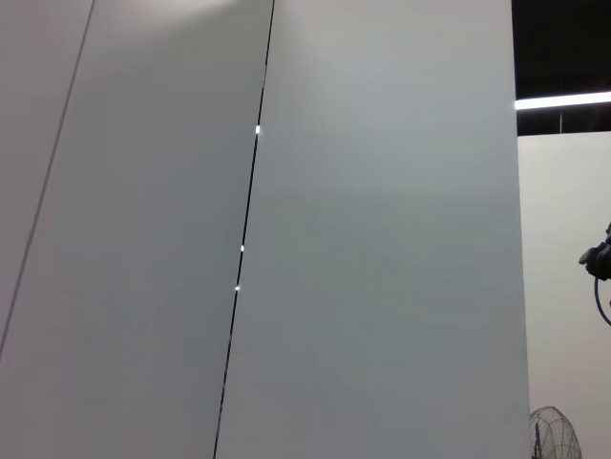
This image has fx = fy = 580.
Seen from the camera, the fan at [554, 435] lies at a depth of 2.410 m.
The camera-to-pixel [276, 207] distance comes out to 0.939 m.
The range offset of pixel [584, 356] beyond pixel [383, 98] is 1.486 m.
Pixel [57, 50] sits 0.548 m from the camera.
